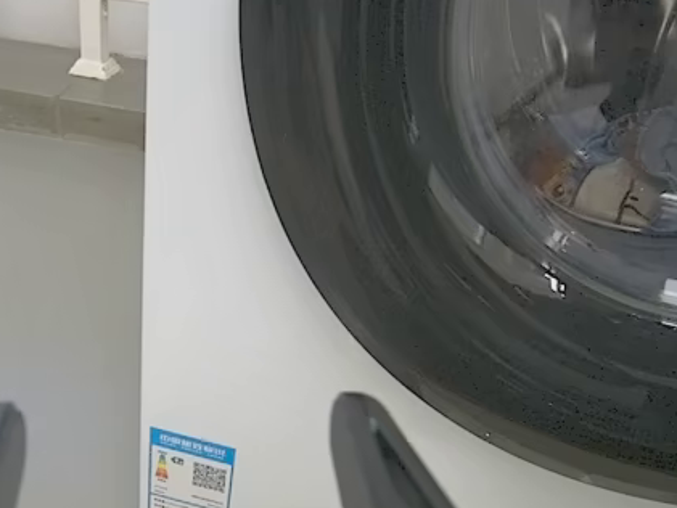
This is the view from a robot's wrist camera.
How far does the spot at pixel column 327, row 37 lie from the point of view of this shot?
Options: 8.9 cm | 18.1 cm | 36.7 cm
36.7 cm
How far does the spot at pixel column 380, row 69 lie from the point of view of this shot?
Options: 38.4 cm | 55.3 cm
38.4 cm
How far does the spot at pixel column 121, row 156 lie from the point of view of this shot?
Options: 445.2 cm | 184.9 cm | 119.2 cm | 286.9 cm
119.2 cm
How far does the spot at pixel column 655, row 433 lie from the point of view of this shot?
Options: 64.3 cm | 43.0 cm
43.0 cm
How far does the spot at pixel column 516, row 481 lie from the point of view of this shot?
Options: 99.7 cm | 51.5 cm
51.5 cm
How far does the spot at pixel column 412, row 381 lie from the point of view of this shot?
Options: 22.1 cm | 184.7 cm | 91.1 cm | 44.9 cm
44.9 cm
